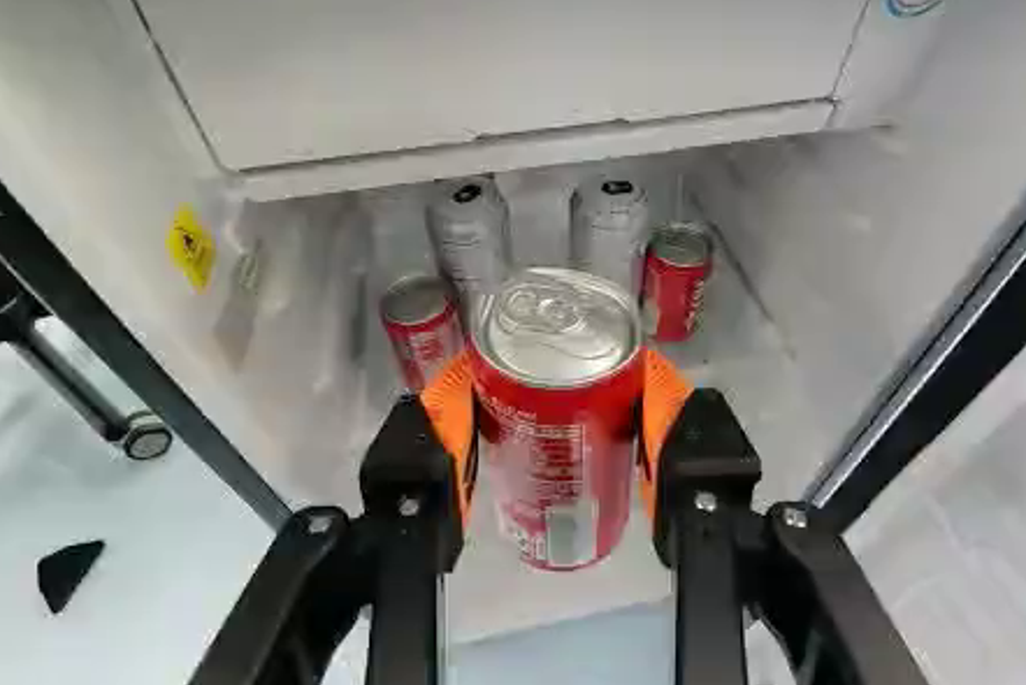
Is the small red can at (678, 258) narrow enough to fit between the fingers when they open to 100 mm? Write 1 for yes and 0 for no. 1
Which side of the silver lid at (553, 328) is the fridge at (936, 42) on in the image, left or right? right
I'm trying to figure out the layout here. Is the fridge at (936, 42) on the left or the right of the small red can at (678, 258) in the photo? right
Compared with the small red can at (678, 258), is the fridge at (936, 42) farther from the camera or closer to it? closer
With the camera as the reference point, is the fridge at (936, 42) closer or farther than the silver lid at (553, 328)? farther
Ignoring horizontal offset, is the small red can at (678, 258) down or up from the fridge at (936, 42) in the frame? down
